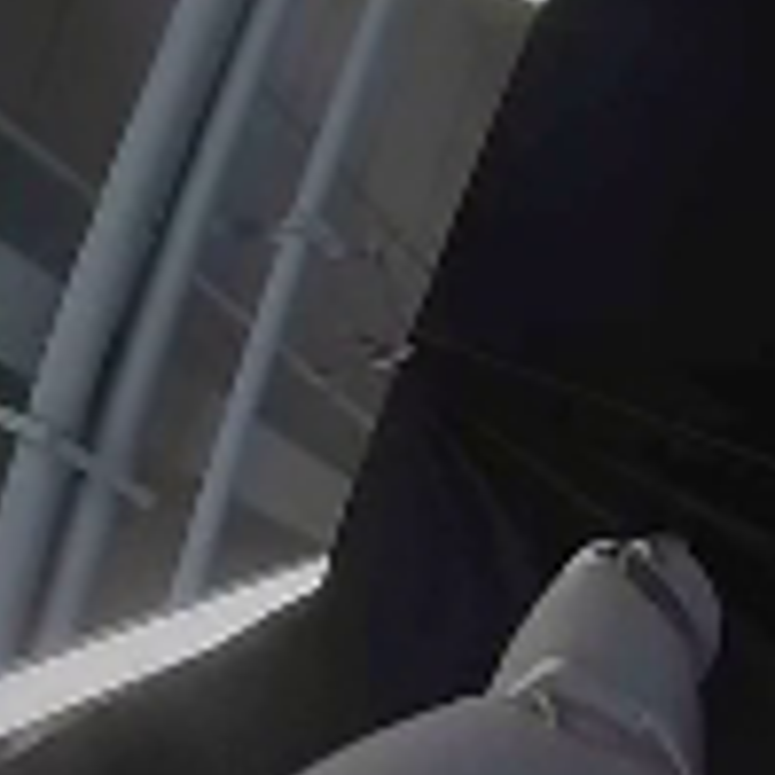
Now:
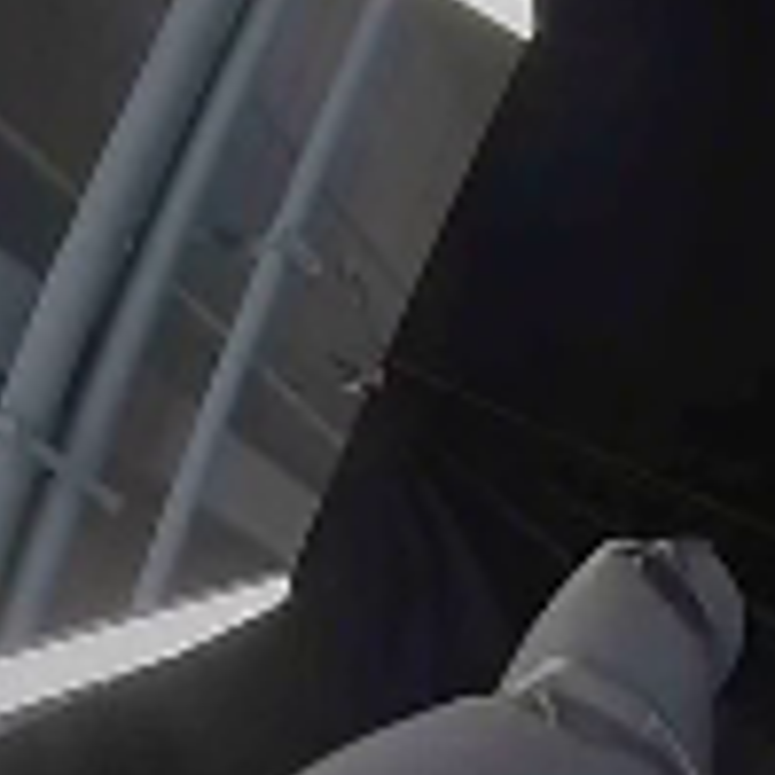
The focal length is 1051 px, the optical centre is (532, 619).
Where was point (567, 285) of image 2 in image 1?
[594, 244]
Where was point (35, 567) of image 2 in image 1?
[71, 568]
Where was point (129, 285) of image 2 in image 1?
[151, 280]
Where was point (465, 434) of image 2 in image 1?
[498, 401]
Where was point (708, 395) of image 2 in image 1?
[742, 344]
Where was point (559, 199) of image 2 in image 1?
[582, 158]
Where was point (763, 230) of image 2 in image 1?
out of view
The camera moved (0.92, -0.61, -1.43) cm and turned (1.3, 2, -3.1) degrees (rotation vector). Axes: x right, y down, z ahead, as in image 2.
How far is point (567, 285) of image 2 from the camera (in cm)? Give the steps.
Match in image 1: (594, 244)
Lens distortion: too large to triangulate
Depth ≈ 146.9 cm
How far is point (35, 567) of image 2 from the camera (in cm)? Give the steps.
Match in image 1: (71, 568)
Lens distortion: too large to triangulate
Depth ≈ 216.4 cm
